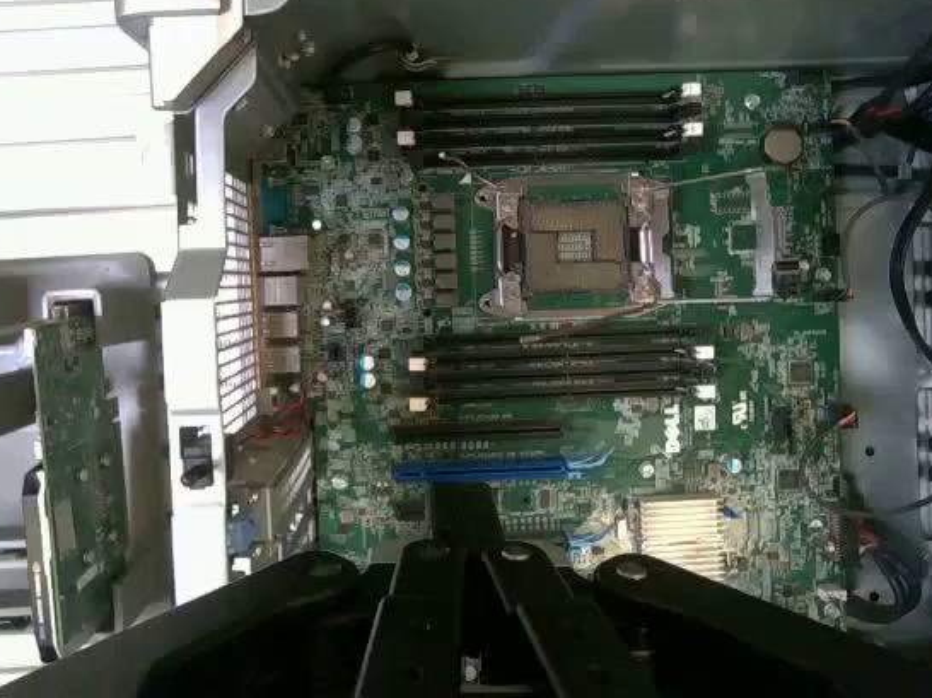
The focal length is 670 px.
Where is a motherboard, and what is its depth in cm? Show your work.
Position in the image: (559, 292)
Edge pixels: (547, 78), (558, 544)
Apparent size = √((558 − 547)² + (544 − 78)²) = 466 px
Real size ≈ 24.9 cm
Distance = focal length × real size / apparent size = 670 × 24.9 / 466 = 35.8 cm
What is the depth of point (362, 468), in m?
0.36
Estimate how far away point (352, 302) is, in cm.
35.8
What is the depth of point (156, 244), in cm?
38.1
